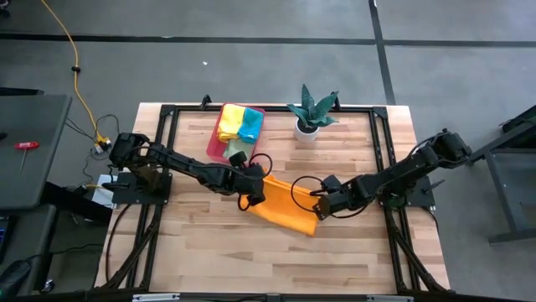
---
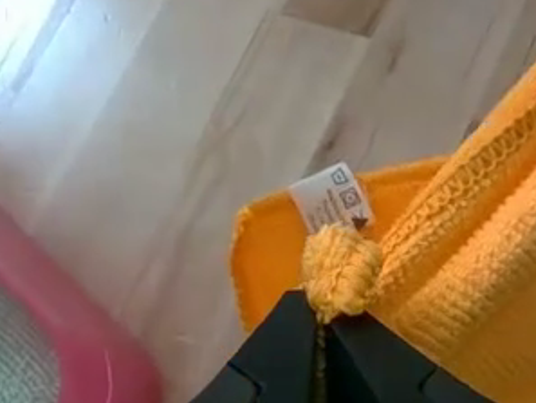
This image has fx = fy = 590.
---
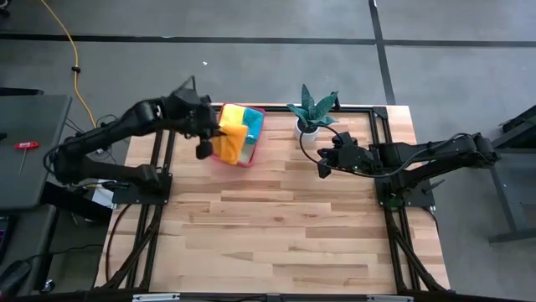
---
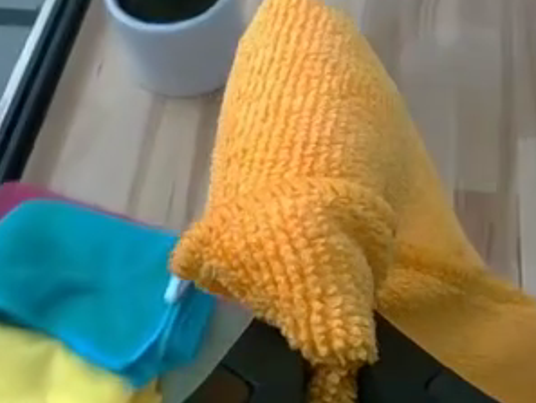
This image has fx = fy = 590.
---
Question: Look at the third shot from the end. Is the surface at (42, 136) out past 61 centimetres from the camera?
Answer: No

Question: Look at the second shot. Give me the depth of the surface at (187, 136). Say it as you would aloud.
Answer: Twenty-three centimetres

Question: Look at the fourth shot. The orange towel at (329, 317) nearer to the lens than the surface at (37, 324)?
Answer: Yes

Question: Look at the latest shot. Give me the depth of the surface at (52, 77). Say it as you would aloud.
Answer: Fifty-one centimetres

